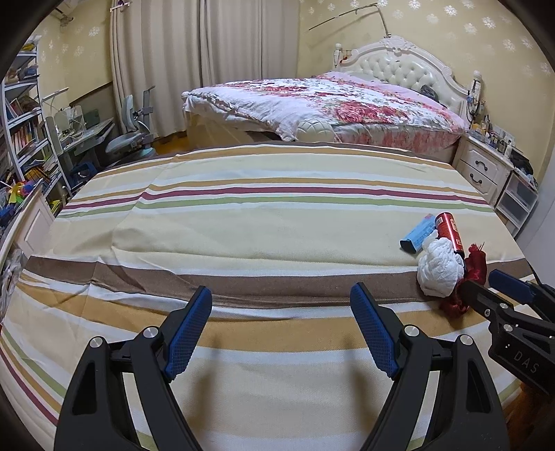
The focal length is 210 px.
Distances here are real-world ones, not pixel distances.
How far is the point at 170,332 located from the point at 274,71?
3204mm

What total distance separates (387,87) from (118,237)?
84.81 inches

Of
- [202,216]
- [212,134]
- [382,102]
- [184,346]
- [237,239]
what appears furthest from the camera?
[212,134]

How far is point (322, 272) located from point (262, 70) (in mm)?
3035

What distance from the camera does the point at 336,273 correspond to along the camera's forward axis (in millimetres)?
160

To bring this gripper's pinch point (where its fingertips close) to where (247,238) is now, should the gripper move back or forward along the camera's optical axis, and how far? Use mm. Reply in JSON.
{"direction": "forward", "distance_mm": 56}

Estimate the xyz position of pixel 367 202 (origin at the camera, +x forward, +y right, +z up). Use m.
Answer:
(0.223, 0.098, 0.034)

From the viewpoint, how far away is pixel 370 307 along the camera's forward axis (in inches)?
3.49

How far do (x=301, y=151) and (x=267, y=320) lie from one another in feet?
0.859

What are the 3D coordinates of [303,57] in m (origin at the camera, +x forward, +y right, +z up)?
(2.349, 0.339, 2.600)

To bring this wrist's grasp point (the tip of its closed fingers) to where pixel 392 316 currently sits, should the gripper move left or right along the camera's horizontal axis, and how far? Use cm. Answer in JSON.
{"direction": "right", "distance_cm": 5.0}

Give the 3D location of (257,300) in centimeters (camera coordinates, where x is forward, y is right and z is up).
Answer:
(14.4, -1.6, -4.7)

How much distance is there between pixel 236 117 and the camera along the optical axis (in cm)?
66.7

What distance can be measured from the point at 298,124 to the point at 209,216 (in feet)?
1.211

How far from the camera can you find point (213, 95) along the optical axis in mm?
899

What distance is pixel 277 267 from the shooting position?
0.164m

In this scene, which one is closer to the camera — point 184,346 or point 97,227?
point 184,346

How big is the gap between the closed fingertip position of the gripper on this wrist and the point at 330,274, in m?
0.048

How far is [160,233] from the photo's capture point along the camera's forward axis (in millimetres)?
190

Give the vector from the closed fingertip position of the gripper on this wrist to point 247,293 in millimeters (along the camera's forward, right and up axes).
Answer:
(17, -23, -9)

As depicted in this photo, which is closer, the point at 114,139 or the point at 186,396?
the point at 186,396

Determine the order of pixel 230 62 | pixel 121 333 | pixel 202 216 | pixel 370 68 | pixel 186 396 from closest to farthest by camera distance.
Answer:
pixel 186 396, pixel 121 333, pixel 202 216, pixel 370 68, pixel 230 62

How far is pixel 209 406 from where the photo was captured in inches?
3.53

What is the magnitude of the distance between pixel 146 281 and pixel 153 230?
0.208 feet

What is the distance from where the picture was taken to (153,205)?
0.224 m

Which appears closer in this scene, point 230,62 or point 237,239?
point 237,239

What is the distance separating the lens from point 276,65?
2.260 m
